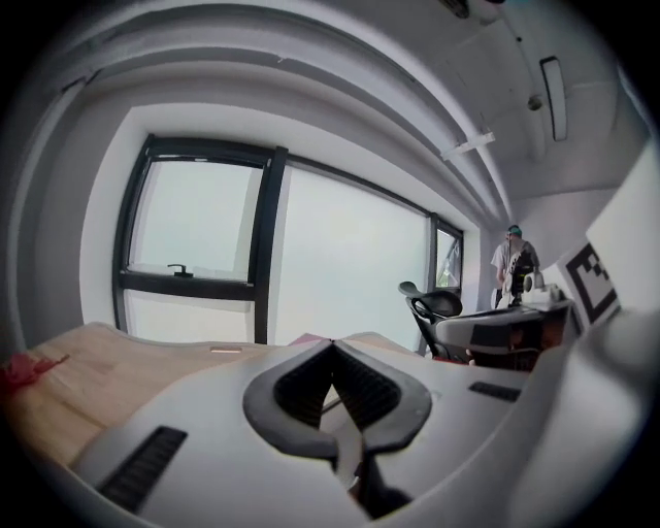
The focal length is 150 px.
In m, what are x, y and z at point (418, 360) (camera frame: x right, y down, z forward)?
(0.043, 0.047, 0.062)

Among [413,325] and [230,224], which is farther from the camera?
[413,325]

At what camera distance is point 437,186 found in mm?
1155

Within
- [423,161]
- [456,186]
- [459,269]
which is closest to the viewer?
[423,161]

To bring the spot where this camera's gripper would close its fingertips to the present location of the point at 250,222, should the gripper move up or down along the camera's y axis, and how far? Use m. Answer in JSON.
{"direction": "up", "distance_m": 0.303}

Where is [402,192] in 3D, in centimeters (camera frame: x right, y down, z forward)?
(66.7, -64.7, 125.8)

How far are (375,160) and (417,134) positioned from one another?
382 mm

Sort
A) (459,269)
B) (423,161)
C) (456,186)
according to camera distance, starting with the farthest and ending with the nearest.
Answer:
(459,269) → (456,186) → (423,161)

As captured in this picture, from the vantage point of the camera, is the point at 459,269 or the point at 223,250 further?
the point at 459,269

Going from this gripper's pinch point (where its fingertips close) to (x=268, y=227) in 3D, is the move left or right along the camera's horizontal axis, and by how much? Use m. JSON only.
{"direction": "left", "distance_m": 0.340}

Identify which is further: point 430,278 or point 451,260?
point 451,260

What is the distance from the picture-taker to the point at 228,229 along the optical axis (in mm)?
811

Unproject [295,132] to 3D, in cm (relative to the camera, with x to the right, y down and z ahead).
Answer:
(-18.4, -72.9, 70.3)

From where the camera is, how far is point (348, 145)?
0.791 m

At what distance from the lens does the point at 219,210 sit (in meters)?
0.779

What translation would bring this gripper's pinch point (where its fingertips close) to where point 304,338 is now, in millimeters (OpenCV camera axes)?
(-104, 248, 478)

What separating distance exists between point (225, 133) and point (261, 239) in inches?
27.64

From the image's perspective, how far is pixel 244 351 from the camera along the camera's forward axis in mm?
477

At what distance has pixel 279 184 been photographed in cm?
83.9

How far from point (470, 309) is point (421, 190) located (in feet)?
6.207

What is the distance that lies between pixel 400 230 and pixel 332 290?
2.961 ft

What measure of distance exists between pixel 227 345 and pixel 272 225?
631 mm

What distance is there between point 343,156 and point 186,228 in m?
1.059

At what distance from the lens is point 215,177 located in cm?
74.5

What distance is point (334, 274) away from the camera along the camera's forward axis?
111.1cm

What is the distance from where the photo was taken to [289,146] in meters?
0.830

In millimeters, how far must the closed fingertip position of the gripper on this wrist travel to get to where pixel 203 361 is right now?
533
